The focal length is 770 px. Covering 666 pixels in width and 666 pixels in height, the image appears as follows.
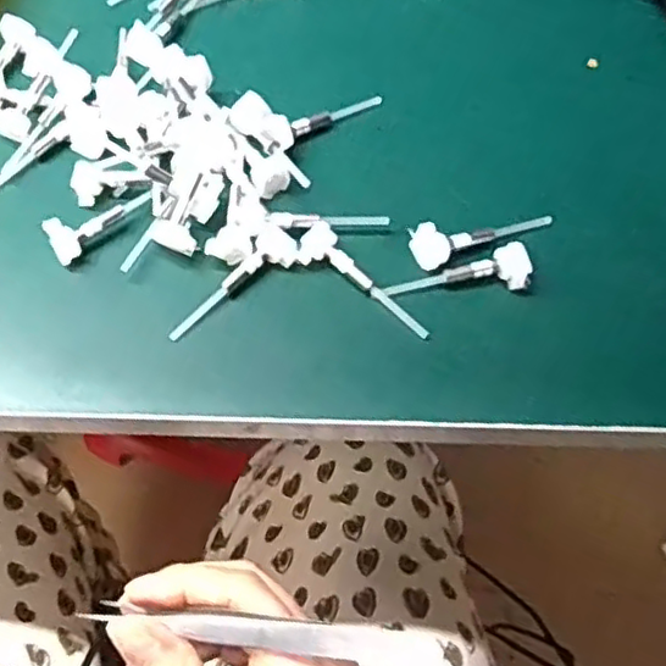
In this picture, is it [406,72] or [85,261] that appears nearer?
[85,261]

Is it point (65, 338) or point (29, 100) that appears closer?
point (65, 338)

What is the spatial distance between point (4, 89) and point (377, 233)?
196 mm

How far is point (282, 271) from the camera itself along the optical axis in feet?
1.106

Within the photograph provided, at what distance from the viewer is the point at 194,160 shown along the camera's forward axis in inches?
13.58

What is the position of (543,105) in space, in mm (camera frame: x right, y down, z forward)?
(102, -115, 403)

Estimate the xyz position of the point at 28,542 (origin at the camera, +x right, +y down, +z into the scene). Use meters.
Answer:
(-0.217, 0.148, 0.523)

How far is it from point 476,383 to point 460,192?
98 mm

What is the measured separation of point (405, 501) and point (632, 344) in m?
0.258

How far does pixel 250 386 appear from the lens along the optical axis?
0.313 metres

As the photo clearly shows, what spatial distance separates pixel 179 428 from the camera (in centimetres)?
30.6

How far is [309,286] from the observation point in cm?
33.6

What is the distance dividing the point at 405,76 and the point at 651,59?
0.124 metres

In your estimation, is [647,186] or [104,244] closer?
[104,244]

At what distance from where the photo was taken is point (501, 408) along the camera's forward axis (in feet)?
1.052

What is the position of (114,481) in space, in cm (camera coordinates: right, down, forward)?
(-28.7, 19.1, 96.8)

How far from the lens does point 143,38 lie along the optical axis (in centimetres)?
37.3

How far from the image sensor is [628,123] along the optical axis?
1.303 ft

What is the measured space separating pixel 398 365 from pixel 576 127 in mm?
164

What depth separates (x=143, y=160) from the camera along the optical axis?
331 millimetres

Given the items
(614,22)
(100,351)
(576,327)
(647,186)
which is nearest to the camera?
(100,351)

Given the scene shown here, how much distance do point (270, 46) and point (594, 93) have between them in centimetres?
16.5

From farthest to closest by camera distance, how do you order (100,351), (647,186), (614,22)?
(614,22), (647,186), (100,351)
